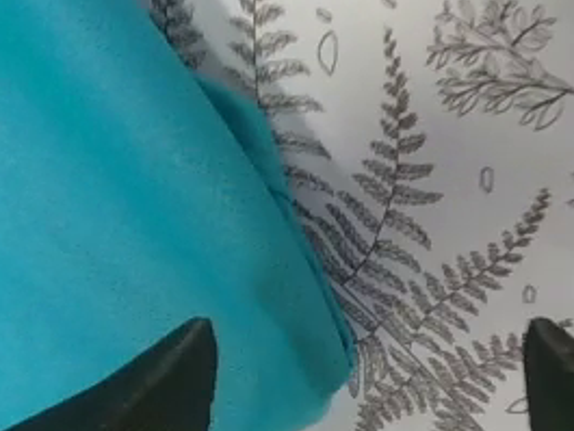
What is the distance between the camera and point (161, 124)?
(a) 164 mm
(b) 342 mm
=> a
Given 300 mm, is point (488, 293) nearer the camera than that?
(a) Yes
(b) No
=> a
Work out how far point (161, 124) is from point (481, 96).
(a) 316 mm
(b) 105 mm
(c) 183 mm
(d) 61 mm
=> d
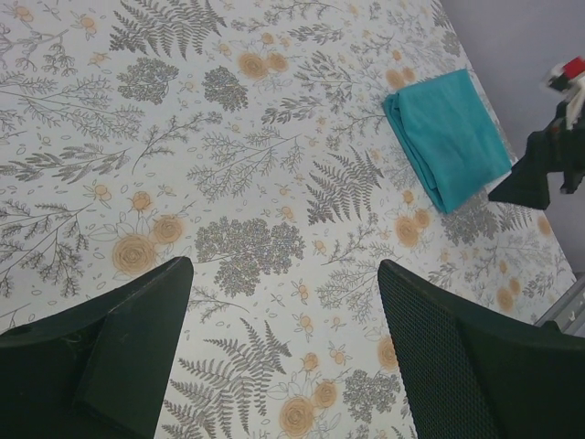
What is the distance between the camera and point (515, 168)?
(a) 157 mm
(b) 461 mm
(c) 91 mm
(d) 269 mm
=> b
Given 150 mm, is point (148, 220) nearer the camera than that?
(a) Yes
(b) No
=> b
Work out how far point (212, 347) is from point (431, 401).
(a) 295 mm
(b) 144 mm
=> a
